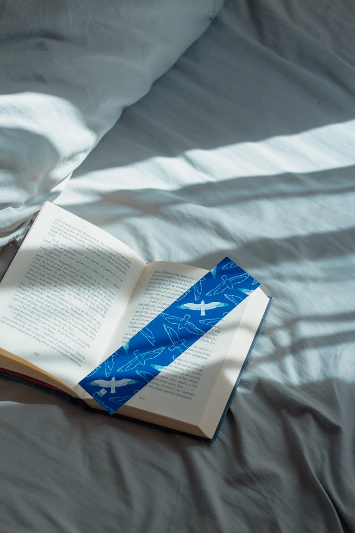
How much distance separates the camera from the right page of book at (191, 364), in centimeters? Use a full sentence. From the viewpoint of this photo, the right page of book at (191, 364) is 93.4 cm away.
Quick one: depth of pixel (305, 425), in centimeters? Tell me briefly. Pixel (305, 425) appears at a camera distance of 92.0 cm.
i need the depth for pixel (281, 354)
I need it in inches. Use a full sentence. The estimated depth of pixel (281, 354) from the camera is 38.4 in.
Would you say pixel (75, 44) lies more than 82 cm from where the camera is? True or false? true
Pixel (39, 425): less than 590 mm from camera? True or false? false
